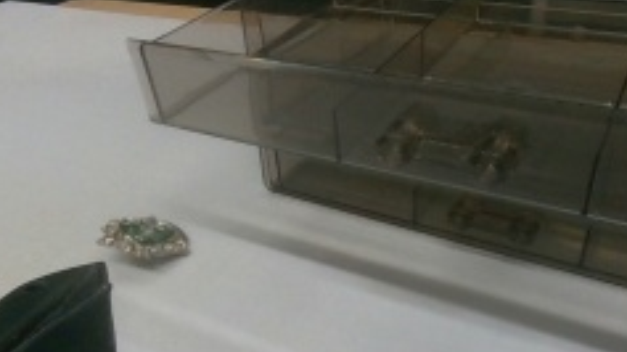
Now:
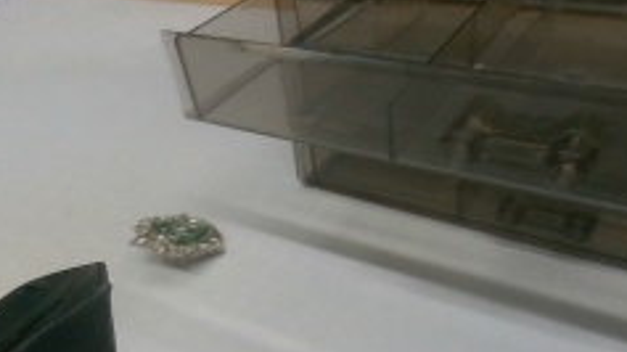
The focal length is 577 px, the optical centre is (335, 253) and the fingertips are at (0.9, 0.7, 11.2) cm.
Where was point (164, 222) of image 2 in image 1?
[131, 223]
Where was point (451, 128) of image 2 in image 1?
[388, 130]
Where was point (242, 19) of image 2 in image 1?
[207, 30]
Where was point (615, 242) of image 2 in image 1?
[557, 246]
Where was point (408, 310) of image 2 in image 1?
[362, 309]
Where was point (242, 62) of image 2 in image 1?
[207, 70]
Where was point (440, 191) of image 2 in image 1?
[397, 198]
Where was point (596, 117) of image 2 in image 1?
[519, 122]
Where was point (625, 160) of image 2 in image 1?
[544, 162]
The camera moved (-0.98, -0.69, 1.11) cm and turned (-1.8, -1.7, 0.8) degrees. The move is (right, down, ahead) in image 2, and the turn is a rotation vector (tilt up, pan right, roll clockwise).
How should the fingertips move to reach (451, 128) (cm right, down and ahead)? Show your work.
Same point in image 1: (388, 130)
Lens distortion: small
Corrected for the turn = (388, 130) rotated by (1.8, 1.7, -0.8) degrees = (404, 110)
Parallax in x = 404 - 451 = -47 px
Pixels from centre = 404 - 335 = 69 px
Depth = (focal length * move right - pixels from centre * move ahead) / parallax = (577 * (-0.98) - 69 * 1.11) / (-47) = (-565.46 - 76.59) / (-47) = -642.05 / (-47) = 13.7 cm
Right of the camera = (x - centre x) * depth / focal length = (451 - 335) * 13.7 / 577 = 2.8 cm
Down from the camera = (y - centre y) * depth / focal length = (128 - 253) * 13.7 / 577 = -3.0 cm
From the fingertips = (right, down, depth) - fingertips = (2.8, -3.0, 13.7) - (0.9, 0.7, 11.2) = (1.9, -3.7, 2.5) cm
Between the fingers? no
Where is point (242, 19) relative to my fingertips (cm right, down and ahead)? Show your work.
Same point in image 1: (207, 30)
Lens distortion: small
Corrected for the turn = (207, 30) rotated by (1.8, 1.7, -0.8) degrees = (220, 12)
Parallax in x = 220 - 242 = -22 px
Pixels from centre = 220 - 335 = -115 px
Depth = (focal length * move right - pixels from centre * move ahead) / parallax = (577 * (-0.98) - (-115) * 1.11) / (-22) = (-565.46 - (-127.65)) / (-22) = -437.81 / (-22) = 19.9 cm
Right of the camera = (x - centre x) * depth / focal length = (242 - 335) * 19.9 / 577 = -3.2 cm
Down from the camera = (y - centre y) * depth / focal length = (19 - 253) * 19.9 / 577 = -8.1 cm
From the fingertips = (right, down, depth) - fingertips = (-3.2, -8.1, 19.9) - (0.9, 0.7, 11.2) = (-4.1, -8.8, 8.7) cm
Between the fingers? no
